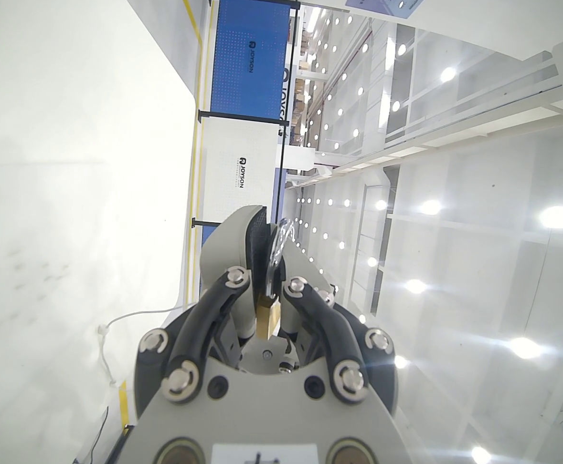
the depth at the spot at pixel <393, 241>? About 608.6cm
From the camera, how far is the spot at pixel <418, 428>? About 550.1cm
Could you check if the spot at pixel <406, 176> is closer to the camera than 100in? No
